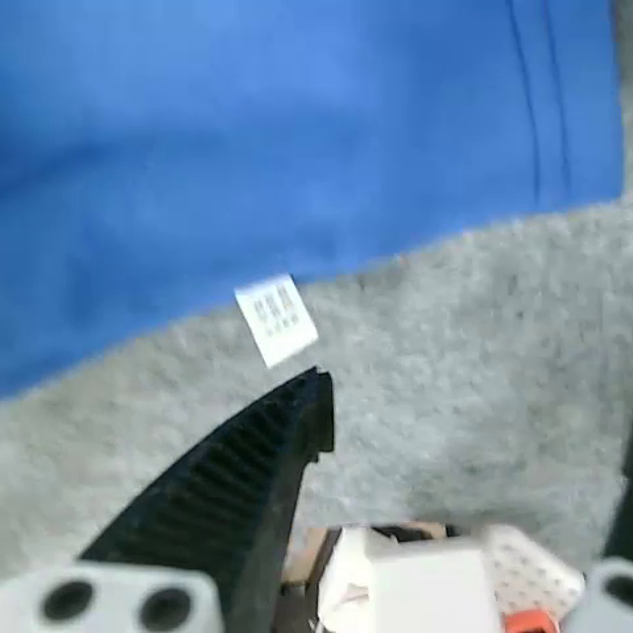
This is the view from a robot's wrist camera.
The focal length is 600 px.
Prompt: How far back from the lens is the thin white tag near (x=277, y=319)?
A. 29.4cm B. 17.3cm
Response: B

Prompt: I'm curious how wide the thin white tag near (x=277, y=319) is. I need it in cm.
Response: 1.8cm

